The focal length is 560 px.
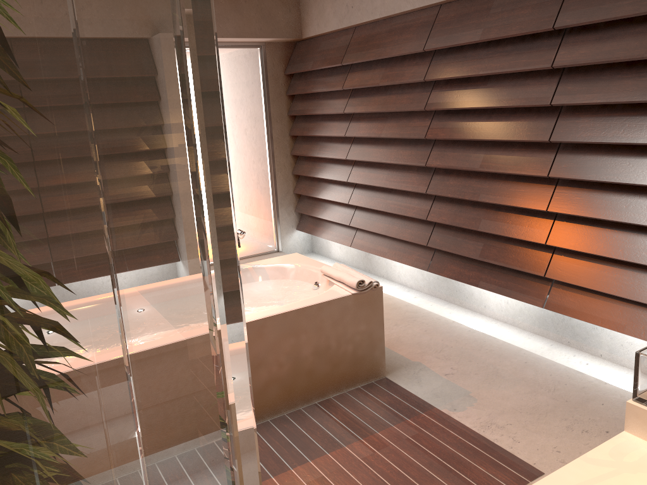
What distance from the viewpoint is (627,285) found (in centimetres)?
279

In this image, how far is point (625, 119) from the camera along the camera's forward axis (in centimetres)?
268

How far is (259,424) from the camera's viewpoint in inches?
101

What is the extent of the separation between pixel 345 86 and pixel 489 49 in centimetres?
144

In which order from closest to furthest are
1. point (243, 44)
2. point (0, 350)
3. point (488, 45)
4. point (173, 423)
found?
point (0, 350) → point (173, 423) → point (488, 45) → point (243, 44)

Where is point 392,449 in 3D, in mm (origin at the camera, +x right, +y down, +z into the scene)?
(287, 858, 2324)

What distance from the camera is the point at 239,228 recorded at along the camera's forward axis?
538cm

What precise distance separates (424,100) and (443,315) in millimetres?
1482

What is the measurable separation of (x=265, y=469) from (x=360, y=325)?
0.85 metres

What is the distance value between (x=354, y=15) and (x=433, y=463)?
3413 millimetres

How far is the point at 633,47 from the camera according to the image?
256 cm

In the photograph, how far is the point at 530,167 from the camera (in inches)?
124

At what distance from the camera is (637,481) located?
1163 millimetres

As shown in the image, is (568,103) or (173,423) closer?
(173,423)

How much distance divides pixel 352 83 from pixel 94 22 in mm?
4319

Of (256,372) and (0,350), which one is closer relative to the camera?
(0,350)

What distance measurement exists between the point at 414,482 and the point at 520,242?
1.76 m

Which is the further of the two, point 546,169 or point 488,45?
point 488,45

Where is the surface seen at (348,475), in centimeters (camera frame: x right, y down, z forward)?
(10, 91, 218)

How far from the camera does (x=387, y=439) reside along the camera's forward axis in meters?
2.40

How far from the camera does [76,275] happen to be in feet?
0.97

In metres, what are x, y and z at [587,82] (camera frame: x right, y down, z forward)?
(1.32, -0.80, 2.80)

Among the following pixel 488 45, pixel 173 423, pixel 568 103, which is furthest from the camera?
pixel 488 45
